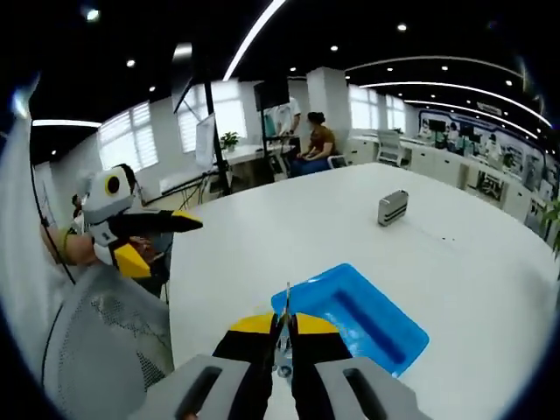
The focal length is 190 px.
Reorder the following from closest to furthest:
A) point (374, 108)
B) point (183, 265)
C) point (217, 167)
point (183, 265)
point (217, 167)
point (374, 108)

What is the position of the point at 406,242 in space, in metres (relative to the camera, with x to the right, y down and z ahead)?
(0.272, 0.041, 0.339)

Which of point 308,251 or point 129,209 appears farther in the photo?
point 308,251

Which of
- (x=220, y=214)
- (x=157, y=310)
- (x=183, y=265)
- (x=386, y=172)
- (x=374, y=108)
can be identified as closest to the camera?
(x=157, y=310)

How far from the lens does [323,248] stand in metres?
0.367

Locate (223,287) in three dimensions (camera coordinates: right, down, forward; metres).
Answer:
(-0.104, 0.112, 0.302)

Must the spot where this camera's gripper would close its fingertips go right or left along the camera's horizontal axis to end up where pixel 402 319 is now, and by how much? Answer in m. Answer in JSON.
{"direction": "right", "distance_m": 0.130}

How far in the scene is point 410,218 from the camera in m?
0.420

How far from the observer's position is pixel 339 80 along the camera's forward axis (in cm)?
284.2

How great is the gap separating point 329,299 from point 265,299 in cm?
9.8

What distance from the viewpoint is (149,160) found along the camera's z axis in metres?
3.257

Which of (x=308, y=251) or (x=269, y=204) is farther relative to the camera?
(x=269, y=204)

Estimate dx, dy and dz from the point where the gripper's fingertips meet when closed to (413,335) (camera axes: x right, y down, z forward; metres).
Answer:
(0.138, 0.059, 0.010)

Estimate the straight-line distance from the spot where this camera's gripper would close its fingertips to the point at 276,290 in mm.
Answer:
169

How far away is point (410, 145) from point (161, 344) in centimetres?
309.2

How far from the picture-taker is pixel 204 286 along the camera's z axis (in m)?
0.306

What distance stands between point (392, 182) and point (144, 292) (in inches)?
34.77

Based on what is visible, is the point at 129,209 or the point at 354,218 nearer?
the point at 129,209

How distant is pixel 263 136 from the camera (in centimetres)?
174.2

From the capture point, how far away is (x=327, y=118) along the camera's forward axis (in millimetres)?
3184

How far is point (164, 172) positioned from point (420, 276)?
15.103 feet

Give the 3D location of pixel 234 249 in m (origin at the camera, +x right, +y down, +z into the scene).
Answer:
(-0.108, 0.057, 0.401)

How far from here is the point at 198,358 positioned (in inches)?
2.00

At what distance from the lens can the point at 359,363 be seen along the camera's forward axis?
49 millimetres

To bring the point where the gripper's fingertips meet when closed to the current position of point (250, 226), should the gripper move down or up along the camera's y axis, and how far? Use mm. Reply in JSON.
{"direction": "up", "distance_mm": 56}

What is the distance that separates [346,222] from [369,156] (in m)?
2.850

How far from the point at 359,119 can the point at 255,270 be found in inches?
214.81
